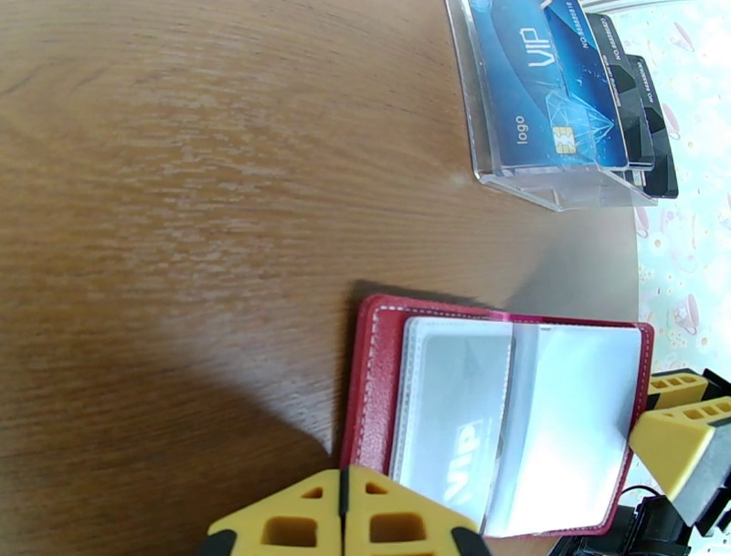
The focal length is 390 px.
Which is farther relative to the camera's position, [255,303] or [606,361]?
[606,361]

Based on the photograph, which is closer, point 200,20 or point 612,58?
point 200,20

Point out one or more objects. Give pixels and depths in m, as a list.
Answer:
- open red card holder (371, 383): 0.094 m

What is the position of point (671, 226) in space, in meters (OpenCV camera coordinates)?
(0.525, -0.101, 0.444)

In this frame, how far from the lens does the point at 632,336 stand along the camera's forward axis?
12.0 centimetres

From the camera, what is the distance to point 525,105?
0.122 metres

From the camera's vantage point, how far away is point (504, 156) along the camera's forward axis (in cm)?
12.7

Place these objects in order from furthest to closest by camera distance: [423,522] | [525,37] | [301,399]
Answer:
[525,37] > [301,399] > [423,522]

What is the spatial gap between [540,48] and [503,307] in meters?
0.107

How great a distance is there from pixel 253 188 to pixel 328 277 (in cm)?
2.7

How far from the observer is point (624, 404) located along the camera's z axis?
12.0 centimetres

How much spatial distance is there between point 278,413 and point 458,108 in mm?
118

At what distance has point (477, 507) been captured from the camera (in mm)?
118

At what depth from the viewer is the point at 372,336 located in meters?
0.095

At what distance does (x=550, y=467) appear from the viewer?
11.9 centimetres

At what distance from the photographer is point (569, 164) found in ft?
0.381

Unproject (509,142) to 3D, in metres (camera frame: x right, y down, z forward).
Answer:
(0.059, -0.054, 0.126)

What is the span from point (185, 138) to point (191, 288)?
0.100 ft
